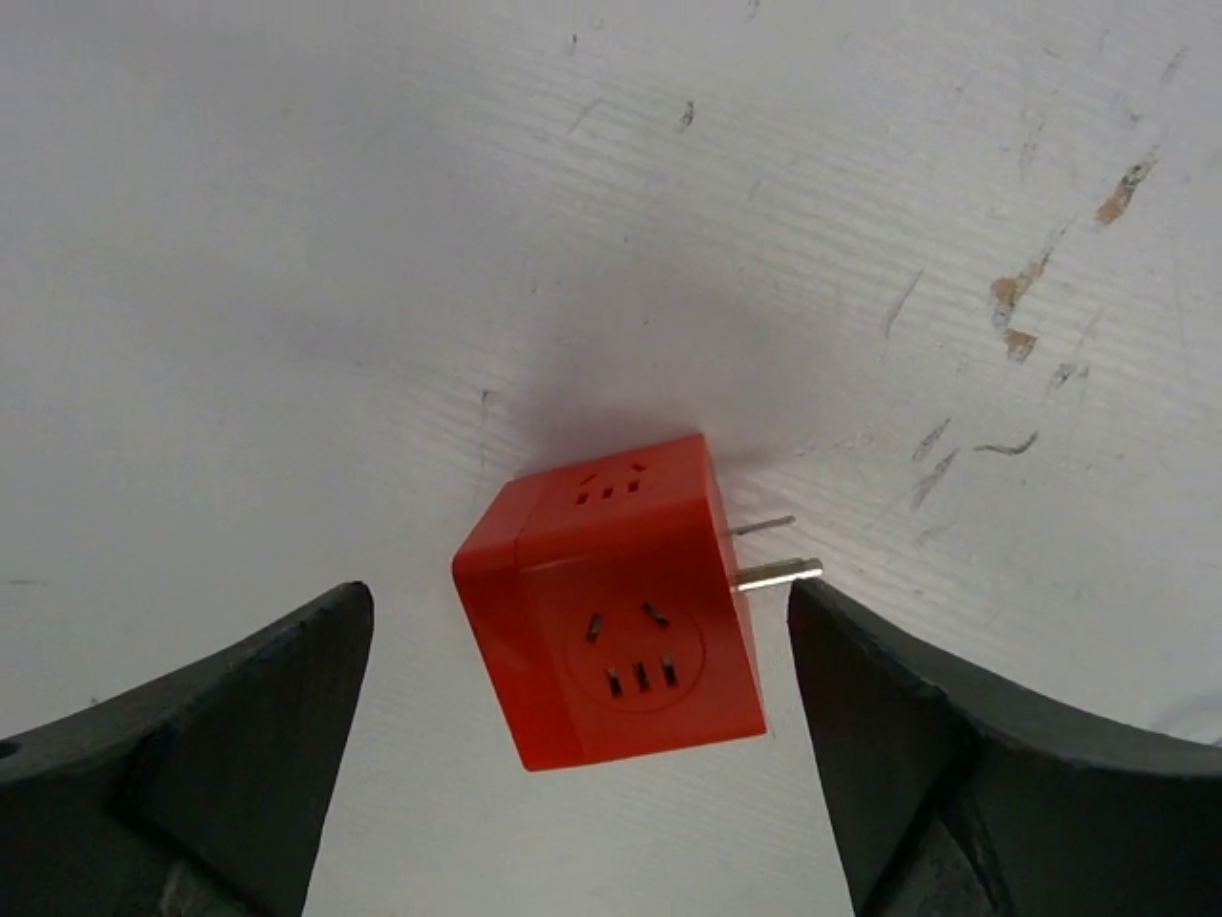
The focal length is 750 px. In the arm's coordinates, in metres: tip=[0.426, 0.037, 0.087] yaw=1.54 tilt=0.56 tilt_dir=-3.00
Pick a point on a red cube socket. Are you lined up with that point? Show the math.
Red cube socket: at (596, 568)
Spot straight below the gripper: (588, 568)
Error right in the picture ≈ 0.002 m
Error up in the picture ≈ 0.000 m
Picture right, in the arm's axes = (cos(yaw), sin(yaw)) = (cos(1.54), sin(1.54)) = (0.031, 1.000)
Picture up, in the arm's axes = (-sin(yaw), cos(yaw)) = (-1.000, 0.031)
Move = error right × picture right + error up × picture up = 0.002 × (0.031, 1.000) + 0.000 × (-1.000, 0.031) = (0.000, 0.002) m
New position = tip + move = (0.426, 0.037) + (0.000, 0.002) = (0.426, 0.039) m
Distance to move = √(0.000² + 0.002²) = 0.002 m
Lined up (within 0.02 m)? 0.002 < 0.02, so yes
